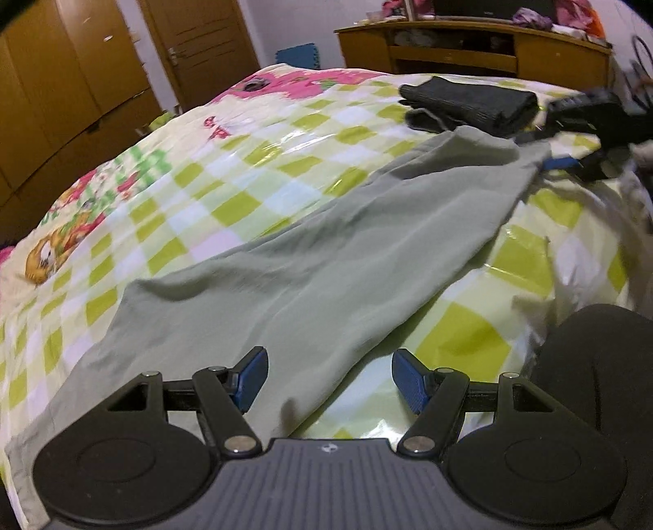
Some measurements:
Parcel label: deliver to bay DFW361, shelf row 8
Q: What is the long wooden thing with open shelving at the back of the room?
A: It is a low wooden cabinet, like a TV stand.
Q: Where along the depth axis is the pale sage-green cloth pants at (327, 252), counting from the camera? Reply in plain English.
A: The camera is 27.5 centimetres from the pale sage-green cloth pants at (327, 252).
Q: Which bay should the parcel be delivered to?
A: Bay DFW361
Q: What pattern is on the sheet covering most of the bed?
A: Green and white checks
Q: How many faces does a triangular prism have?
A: Five faces
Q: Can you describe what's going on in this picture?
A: A black gripper with blue tips is in front of a bed covered with a checked sheet, where a pale grey-green garment is spread out near a folded dark cloth.
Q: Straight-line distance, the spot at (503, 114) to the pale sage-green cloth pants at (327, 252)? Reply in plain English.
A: approx 35.7 centimetres
